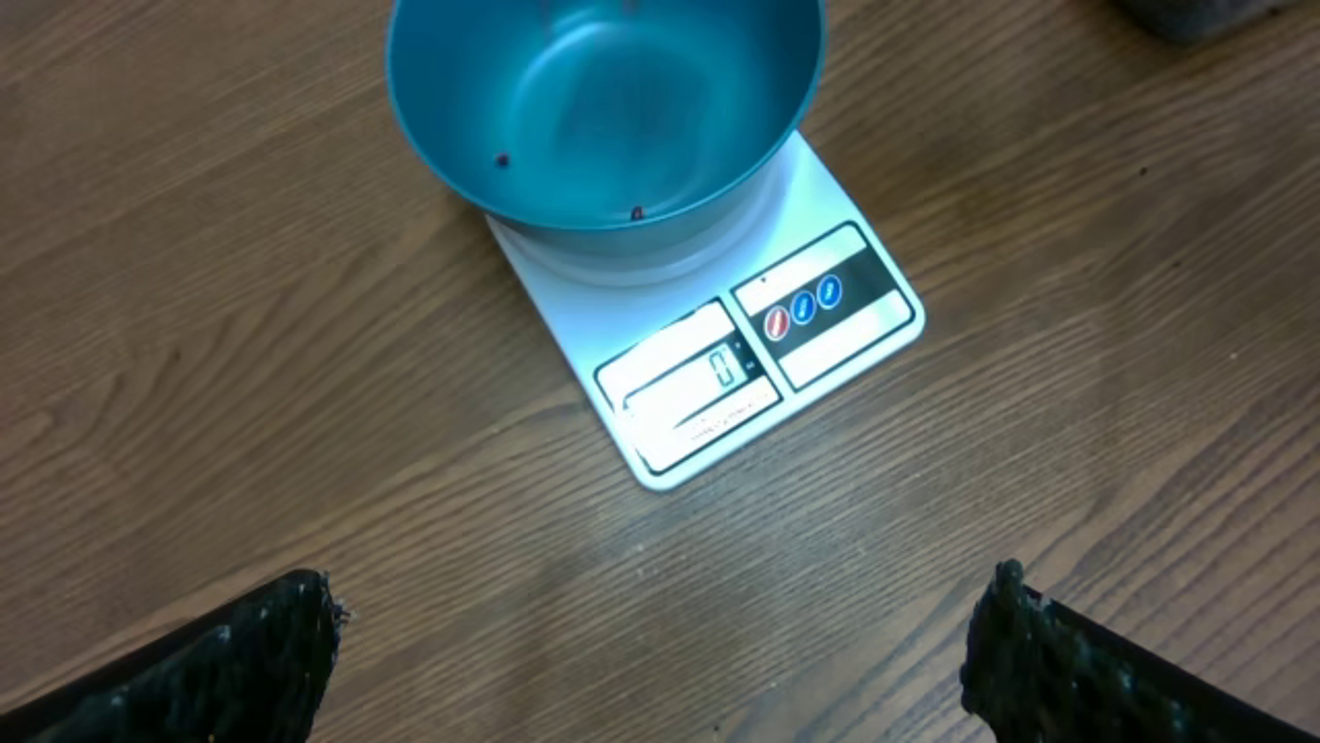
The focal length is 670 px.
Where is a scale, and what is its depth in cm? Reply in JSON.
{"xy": [712, 331], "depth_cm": 30.6}
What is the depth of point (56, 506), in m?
0.327
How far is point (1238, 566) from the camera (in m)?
0.285
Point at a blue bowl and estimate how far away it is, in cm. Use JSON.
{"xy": [592, 112], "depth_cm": 31.4}
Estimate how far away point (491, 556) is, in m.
0.307
